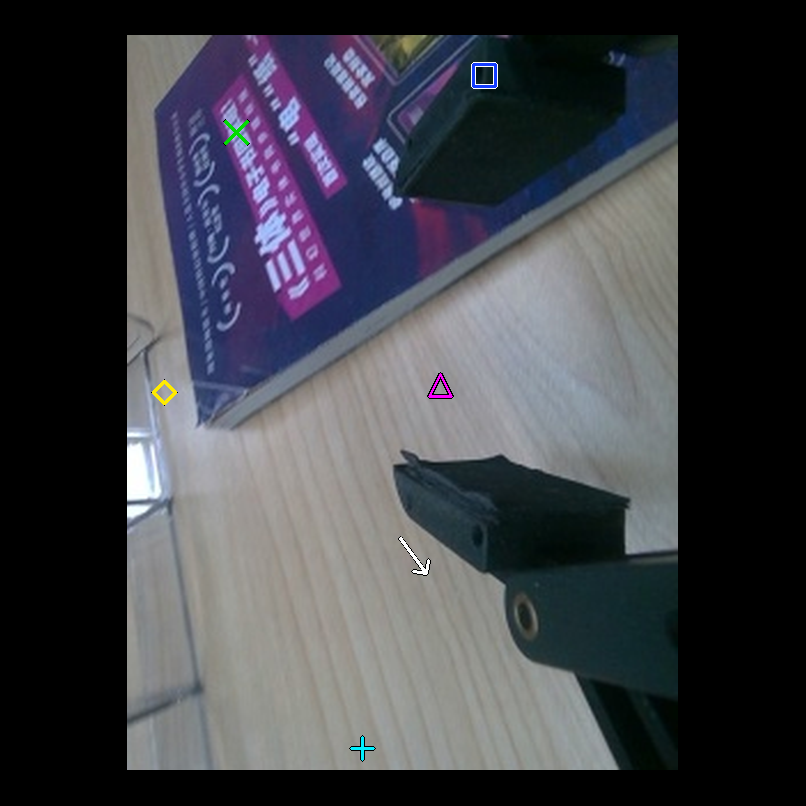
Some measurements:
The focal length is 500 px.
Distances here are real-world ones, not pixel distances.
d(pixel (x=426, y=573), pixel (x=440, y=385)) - 6 cm
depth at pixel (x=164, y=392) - 24 cm
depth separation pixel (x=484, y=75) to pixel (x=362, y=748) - 10 cm
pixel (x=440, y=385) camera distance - 16 cm
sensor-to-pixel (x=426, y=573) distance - 15 cm
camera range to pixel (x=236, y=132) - 21 cm
